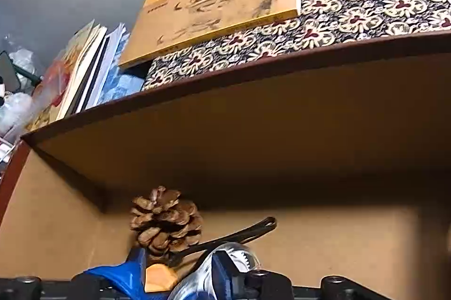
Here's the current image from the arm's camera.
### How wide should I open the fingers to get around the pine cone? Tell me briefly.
Best guess: 0.046 m.

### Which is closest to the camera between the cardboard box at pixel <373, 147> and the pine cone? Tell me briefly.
The cardboard box.

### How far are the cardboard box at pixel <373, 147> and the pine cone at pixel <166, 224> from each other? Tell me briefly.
About 0.140 m apart.

